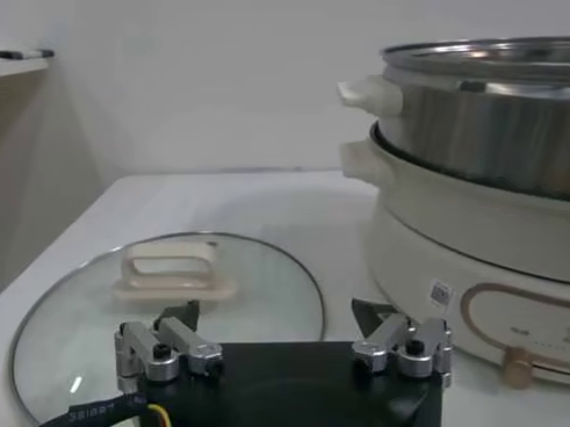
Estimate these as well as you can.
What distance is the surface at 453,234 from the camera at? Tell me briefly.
Measured from the camera, the surface at 453,234 is 0.285m away.
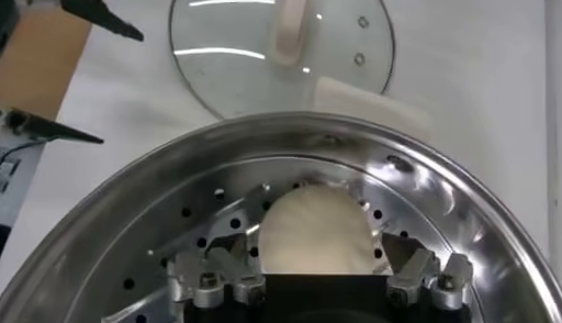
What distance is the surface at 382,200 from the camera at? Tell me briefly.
Measured from the camera, the surface at 382,200 is 0.256m away.
